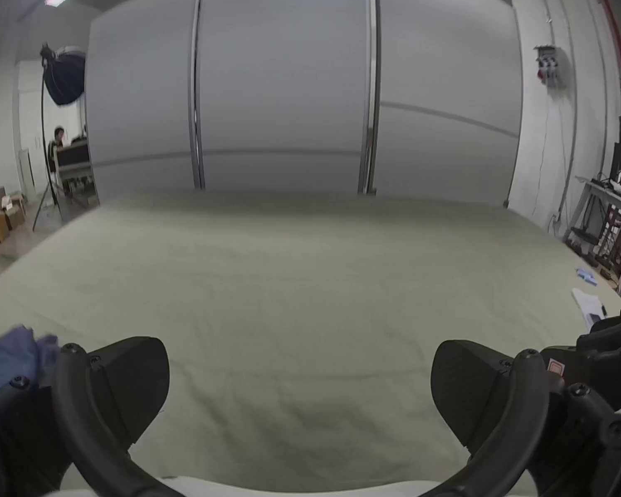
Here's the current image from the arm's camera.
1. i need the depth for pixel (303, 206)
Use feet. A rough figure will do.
About 3 ft from the camera.
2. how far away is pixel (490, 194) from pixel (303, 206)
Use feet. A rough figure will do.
My estimate is 5 ft.
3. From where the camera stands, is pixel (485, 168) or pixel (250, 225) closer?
Pixel (250, 225) is in front.
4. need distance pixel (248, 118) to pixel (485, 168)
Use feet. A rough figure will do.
I'd say 5 ft.
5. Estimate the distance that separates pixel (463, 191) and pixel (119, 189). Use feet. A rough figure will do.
Just about 8 ft.
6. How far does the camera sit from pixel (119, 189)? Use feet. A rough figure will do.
It's 4 ft away.
